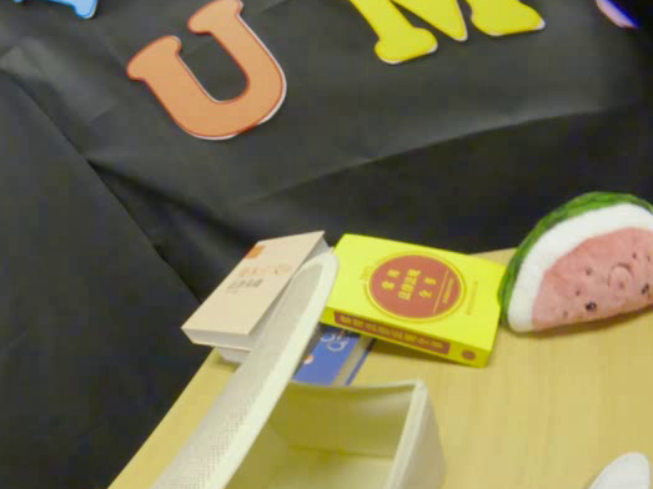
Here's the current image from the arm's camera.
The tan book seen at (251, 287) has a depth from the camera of 25.2 in.
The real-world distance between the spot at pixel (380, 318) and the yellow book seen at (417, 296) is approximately 2.5 in.
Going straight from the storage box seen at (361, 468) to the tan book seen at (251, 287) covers 14.6 in.
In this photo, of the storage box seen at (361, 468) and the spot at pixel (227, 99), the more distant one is the spot at pixel (227, 99).
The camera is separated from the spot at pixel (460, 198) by 28.5 in.
